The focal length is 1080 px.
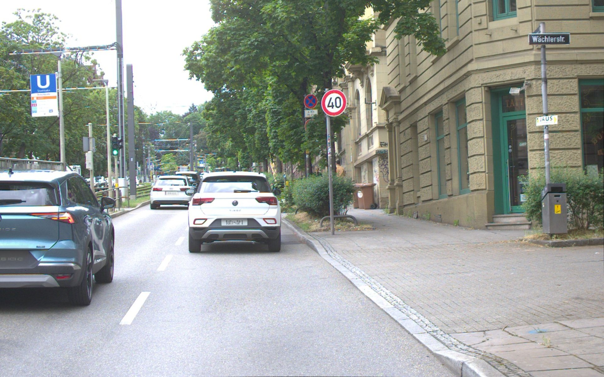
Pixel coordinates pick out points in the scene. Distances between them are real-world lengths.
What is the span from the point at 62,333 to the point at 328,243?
1119 centimetres

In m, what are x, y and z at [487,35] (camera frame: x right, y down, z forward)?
(4.11, -3.26, 23.68)

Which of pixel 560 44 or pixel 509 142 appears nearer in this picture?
pixel 560 44

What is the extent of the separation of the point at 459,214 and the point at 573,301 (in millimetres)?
14715

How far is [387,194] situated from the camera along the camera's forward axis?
127 feet

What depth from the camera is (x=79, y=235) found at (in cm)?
1133

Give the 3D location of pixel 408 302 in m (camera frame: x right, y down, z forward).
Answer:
(1.25, 1.34, 12.42)

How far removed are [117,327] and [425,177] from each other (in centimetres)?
2150

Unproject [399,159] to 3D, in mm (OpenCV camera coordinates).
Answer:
(3264, -826, 35177)

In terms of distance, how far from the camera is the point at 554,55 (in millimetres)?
22658

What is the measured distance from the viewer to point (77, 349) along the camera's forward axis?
30.7 feet

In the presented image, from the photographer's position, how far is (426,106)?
30116mm

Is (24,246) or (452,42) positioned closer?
(24,246)

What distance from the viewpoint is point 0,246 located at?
36.0 feet

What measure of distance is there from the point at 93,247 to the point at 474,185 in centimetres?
1560

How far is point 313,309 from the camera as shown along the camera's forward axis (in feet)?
39.9

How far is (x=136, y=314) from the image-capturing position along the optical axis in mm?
11883

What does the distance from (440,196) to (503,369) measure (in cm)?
2118

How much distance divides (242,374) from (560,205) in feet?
36.5

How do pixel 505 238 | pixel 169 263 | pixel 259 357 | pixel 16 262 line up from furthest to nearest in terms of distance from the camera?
pixel 505 238, pixel 169 263, pixel 16 262, pixel 259 357

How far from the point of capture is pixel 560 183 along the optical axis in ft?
61.4

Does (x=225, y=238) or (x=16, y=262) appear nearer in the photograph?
(x=16, y=262)

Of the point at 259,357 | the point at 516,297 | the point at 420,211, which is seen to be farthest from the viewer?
the point at 420,211
